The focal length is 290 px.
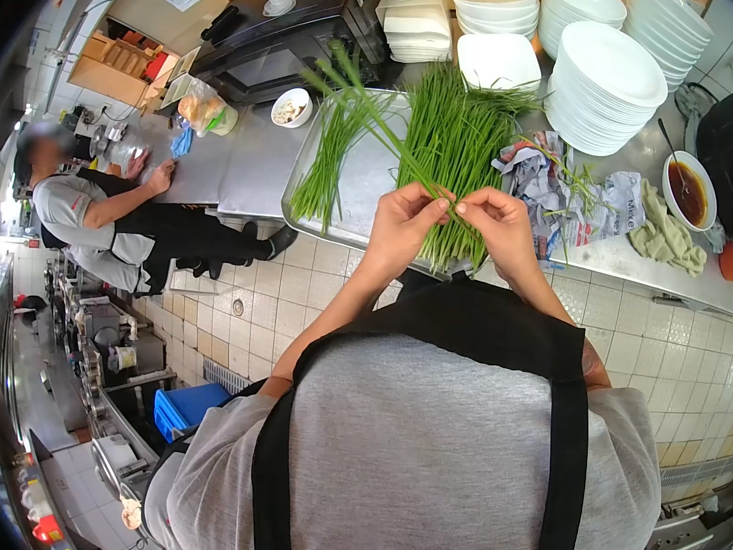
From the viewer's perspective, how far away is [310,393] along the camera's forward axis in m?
0.21

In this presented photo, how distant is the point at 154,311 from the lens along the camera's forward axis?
2.42m

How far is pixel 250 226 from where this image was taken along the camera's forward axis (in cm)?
178.2

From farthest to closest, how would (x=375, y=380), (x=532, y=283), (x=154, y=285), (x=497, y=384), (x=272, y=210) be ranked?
(x=154, y=285)
(x=272, y=210)
(x=532, y=283)
(x=375, y=380)
(x=497, y=384)

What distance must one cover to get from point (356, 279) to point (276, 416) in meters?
0.17

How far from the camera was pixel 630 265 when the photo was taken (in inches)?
15.04

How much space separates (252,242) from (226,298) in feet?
1.62

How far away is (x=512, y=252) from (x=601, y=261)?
306mm

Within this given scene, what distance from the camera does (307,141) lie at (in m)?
0.61

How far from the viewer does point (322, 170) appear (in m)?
0.59

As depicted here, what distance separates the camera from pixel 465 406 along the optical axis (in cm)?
18.0

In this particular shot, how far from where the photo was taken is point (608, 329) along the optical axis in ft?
3.38

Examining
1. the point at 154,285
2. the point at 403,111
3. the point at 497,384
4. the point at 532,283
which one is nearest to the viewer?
the point at 497,384

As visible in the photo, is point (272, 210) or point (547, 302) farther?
point (272, 210)

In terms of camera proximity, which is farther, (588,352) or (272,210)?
(272,210)

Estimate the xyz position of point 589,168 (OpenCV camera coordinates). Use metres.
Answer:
(0.424, -0.214, 0.409)

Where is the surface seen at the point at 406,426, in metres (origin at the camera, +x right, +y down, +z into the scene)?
(0.026, 0.103, 0.177)

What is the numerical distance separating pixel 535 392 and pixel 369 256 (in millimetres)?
208

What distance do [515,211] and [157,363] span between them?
9.866 feet

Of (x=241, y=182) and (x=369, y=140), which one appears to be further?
(x=241, y=182)

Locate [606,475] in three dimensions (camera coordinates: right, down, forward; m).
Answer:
(0.150, 0.128, 0.101)

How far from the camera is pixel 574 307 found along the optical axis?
1.12m

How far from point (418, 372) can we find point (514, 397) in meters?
0.07
